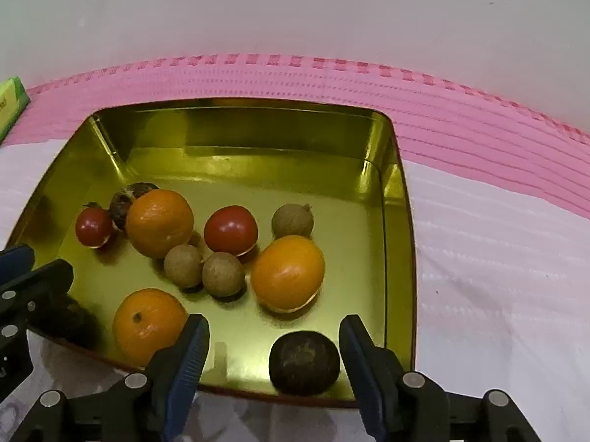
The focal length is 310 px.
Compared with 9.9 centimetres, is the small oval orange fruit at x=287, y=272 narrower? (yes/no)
yes
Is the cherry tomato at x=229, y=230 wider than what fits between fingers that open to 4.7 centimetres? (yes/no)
no
